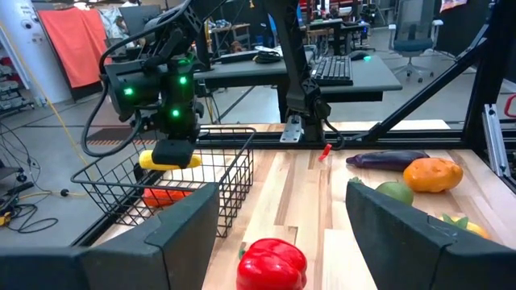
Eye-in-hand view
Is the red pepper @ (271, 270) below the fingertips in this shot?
Yes.

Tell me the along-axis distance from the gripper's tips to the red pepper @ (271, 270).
5.4 in along the approach axis.

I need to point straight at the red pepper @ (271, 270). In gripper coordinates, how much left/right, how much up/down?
You'd move 0.1 in to the right and 7.1 in down.

